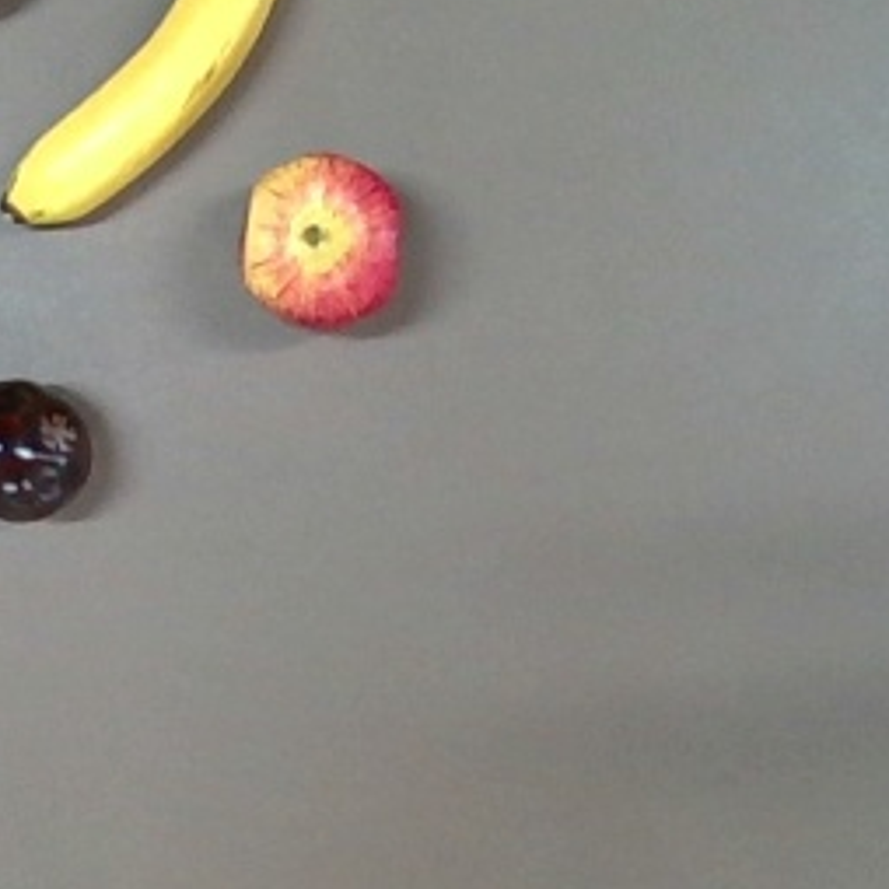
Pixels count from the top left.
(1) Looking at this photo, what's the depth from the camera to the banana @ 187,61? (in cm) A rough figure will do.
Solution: 55 cm
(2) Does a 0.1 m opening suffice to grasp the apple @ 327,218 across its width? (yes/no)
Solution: yes
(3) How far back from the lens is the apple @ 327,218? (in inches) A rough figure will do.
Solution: 21 in
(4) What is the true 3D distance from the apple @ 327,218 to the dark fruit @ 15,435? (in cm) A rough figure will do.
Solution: 16 cm
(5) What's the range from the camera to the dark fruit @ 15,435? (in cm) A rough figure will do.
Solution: 56 cm
